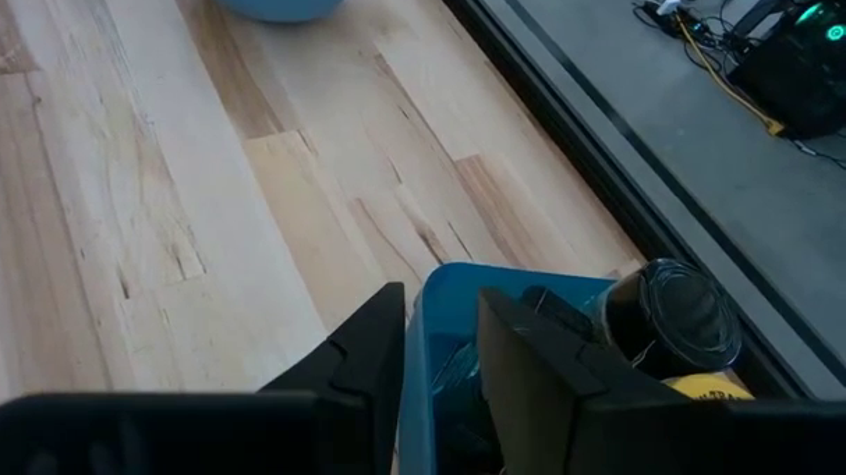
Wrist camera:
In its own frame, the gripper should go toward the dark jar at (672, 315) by 3.5 inches to the right and 1.3 inches down.
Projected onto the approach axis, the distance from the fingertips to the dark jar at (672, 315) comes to 1.9 inches.
